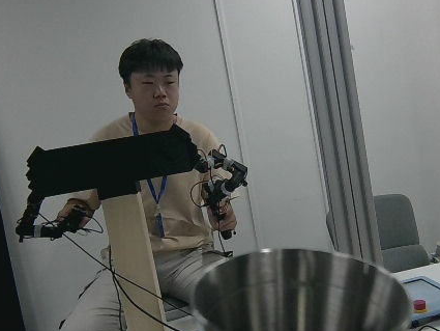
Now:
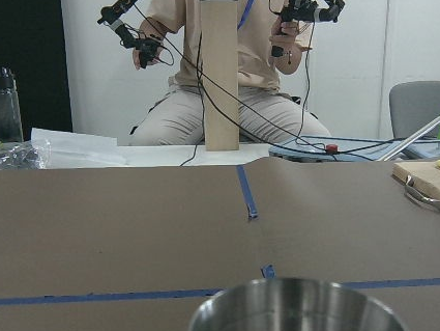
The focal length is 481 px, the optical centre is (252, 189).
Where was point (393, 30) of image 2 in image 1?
hidden
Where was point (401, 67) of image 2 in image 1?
hidden
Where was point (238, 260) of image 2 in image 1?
out of view
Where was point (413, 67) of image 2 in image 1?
hidden
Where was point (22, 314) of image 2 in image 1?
out of view
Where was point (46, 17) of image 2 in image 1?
out of view
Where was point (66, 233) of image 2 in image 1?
out of view
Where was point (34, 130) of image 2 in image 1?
out of view
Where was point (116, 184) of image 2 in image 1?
out of view
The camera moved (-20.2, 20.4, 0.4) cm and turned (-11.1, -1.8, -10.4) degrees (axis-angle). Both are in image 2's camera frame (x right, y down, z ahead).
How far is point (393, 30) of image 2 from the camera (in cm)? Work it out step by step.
In image 1: hidden, so can't triangulate
Depth by eye ≈ 262.3 cm
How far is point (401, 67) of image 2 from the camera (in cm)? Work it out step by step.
In image 1: hidden, so can't triangulate
Depth by eye ≈ 268.7 cm
